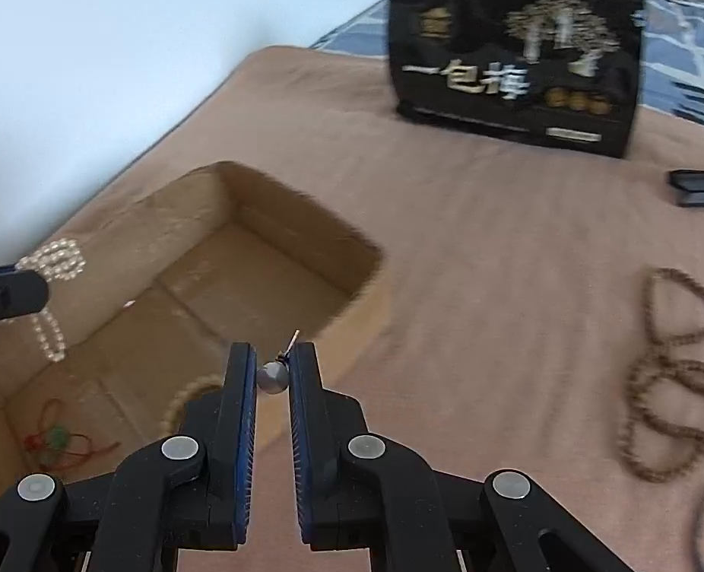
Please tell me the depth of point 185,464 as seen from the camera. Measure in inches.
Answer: Approximately 2.7in.
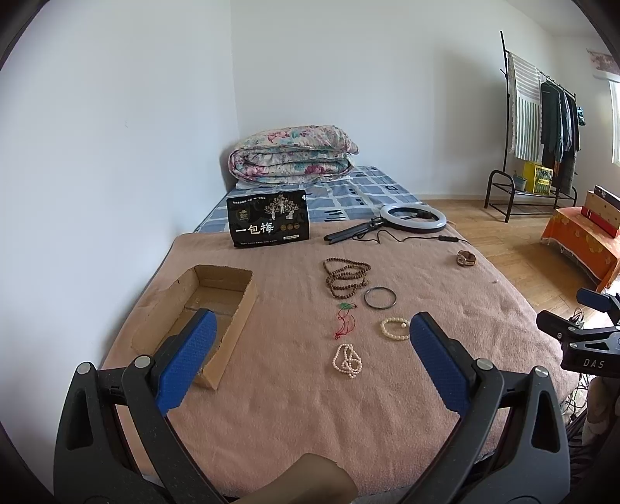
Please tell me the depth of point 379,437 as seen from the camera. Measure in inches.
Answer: Approximately 9.3in.
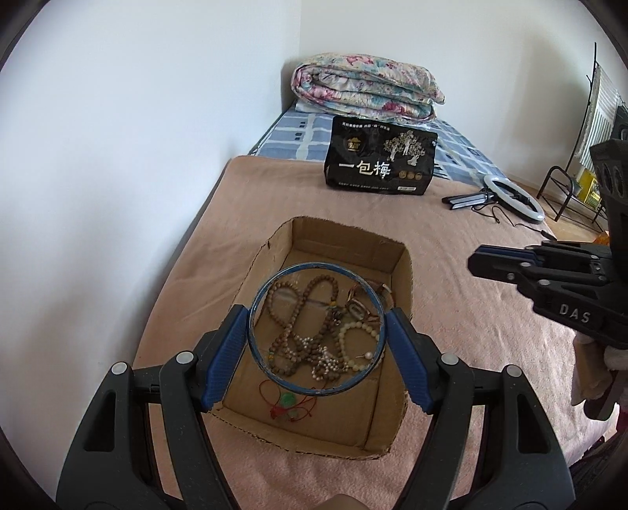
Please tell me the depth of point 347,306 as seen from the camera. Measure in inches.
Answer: Approximately 11.6in.
